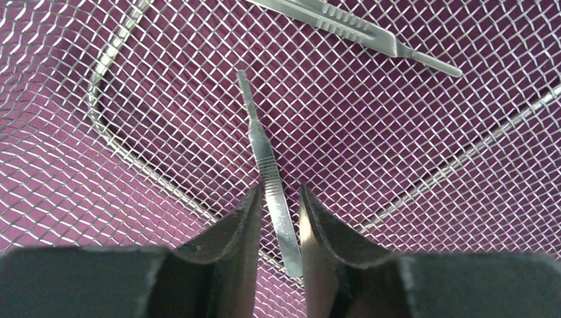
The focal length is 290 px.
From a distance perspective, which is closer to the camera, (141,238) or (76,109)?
(76,109)

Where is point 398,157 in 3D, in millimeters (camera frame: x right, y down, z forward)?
(60, -1, 147)

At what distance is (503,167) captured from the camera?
149mm

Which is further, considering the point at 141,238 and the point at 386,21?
the point at 141,238

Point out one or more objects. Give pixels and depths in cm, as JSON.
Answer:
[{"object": "flat steel handle", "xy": [264, 152], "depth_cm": 14.9}]

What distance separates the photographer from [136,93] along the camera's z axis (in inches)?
5.40

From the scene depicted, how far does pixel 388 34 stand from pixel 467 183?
0.308 feet

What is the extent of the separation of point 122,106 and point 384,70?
0.416 feet

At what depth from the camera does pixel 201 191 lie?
162 mm

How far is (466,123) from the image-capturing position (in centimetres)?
13.9

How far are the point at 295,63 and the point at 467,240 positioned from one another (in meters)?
0.147

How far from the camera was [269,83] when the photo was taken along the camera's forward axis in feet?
0.439

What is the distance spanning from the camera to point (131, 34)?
0.405 ft

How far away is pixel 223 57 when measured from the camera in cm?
12.8

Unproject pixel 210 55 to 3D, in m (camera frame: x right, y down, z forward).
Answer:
(-0.033, -0.046, 0.128)

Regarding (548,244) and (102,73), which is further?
(548,244)

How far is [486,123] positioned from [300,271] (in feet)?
0.434

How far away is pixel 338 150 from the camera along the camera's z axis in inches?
5.77
